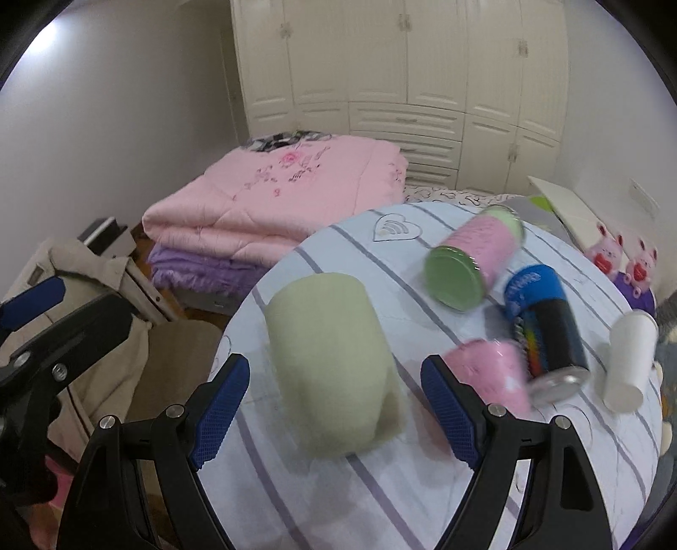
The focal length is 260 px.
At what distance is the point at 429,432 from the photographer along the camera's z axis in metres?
0.155

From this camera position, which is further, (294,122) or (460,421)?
(294,122)

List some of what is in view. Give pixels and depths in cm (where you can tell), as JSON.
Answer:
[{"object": "striped counter", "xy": [423, 499], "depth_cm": 12.1}, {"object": "wall", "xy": [50, 38]}, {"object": "green cup", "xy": [330, 360], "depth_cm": 13.6}]

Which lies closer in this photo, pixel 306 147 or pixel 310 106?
pixel 306 147

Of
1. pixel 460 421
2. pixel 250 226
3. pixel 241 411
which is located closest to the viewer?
pixel 460 421

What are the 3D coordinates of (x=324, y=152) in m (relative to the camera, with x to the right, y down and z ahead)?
(-0.041, -0.593, 1.021)

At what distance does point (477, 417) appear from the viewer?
68mm

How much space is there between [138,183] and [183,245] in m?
1.821

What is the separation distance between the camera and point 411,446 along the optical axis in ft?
0.489

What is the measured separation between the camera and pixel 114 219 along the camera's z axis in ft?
4.308

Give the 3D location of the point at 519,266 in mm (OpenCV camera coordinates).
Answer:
(230, -29, 264)

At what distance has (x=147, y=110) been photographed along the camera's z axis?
156.2cm

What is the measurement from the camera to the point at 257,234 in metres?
0.748

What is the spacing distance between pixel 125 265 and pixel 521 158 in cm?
222.2

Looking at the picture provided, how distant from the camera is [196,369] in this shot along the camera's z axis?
511 mm

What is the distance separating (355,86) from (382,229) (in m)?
1.631

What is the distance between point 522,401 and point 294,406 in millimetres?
135

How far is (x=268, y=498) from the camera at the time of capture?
126 mm
